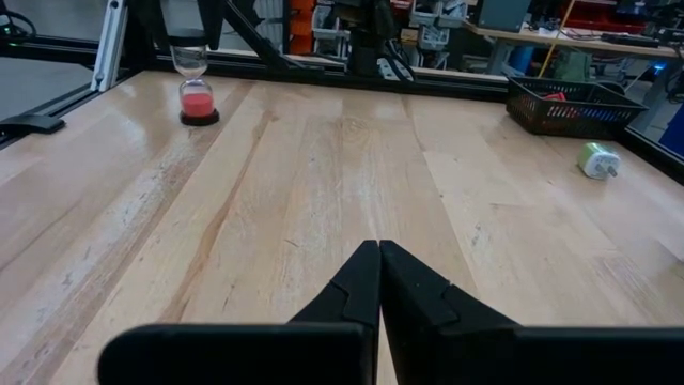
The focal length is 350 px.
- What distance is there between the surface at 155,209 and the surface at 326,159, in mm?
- Around 169 mm.
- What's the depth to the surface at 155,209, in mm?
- Around 276 mm.
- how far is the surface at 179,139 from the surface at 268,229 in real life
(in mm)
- Around 183 mm.
